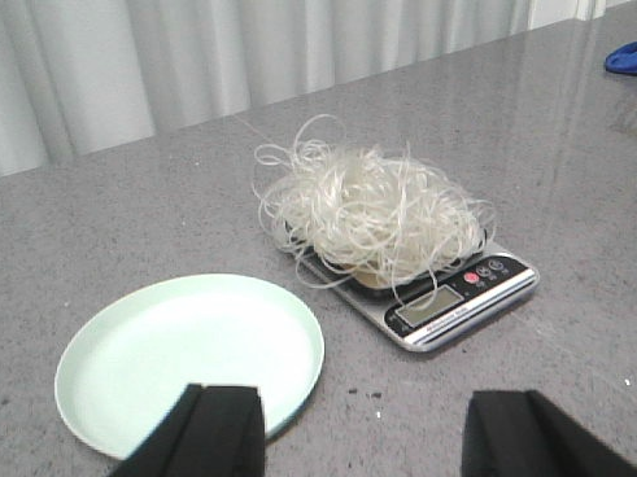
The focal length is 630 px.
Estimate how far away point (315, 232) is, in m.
0.49
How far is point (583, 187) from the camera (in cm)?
68.0
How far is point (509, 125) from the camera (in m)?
0.80
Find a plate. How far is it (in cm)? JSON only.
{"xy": [204, 329], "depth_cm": 49.5}
